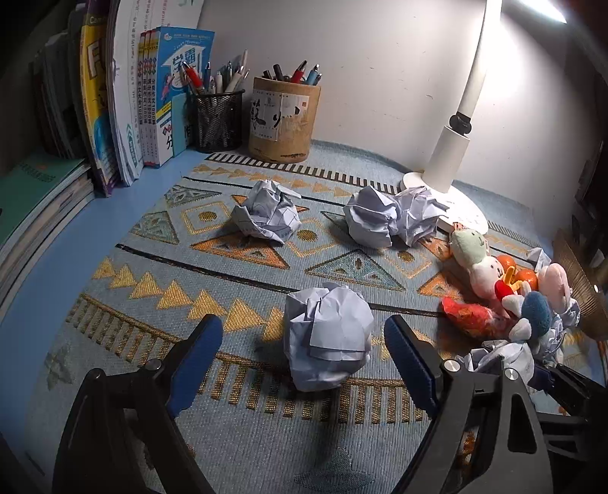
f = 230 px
- the spot at x=275, y=430 or the spot at x=151, y=247 nearer to camera
= spot at x=275, y=430
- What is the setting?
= a cloth-covered desk against a wall
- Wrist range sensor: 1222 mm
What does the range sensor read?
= 1222 mm
- Find the distance between the crumpled white paper ball seen at x=329, y=338 and the camera. Answer in cm. A rough figure will do.
= 10
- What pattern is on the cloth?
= triangles, diamonds and stripes
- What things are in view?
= crumpled paper, books, pens in holders, a lamp, small plush toys, a basket, gripper fingers
